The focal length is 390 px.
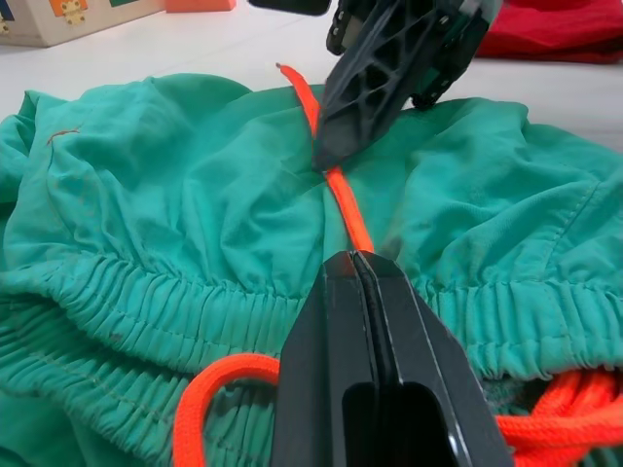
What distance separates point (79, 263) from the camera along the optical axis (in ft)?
0.317

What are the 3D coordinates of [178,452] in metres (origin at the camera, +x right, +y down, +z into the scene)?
(-0.023, 0.038, 0.066)

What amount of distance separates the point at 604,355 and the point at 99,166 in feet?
0.472

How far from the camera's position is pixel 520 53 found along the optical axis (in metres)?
0.332

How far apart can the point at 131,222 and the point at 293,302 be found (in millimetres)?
54

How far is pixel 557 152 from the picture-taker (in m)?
0.135

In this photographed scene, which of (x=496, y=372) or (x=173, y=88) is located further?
(x=173, y=88)

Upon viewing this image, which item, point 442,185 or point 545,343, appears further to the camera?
point 442,185

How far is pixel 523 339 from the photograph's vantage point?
0.082 m

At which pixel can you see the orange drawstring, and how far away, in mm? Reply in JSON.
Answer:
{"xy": [347, 207], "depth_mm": 122}

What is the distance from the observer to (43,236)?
103 mm

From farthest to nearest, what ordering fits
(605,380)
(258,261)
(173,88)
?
1. (173,88)
2. (258,261)
3. (605,380)

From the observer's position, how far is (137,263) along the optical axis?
0.345 ft

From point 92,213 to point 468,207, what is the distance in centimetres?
10.9

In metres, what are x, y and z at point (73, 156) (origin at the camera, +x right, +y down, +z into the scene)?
(-0.074, -0.024, 0.119)

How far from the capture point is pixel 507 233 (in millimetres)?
101

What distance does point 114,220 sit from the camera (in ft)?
0.366

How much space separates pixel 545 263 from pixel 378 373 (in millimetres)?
59
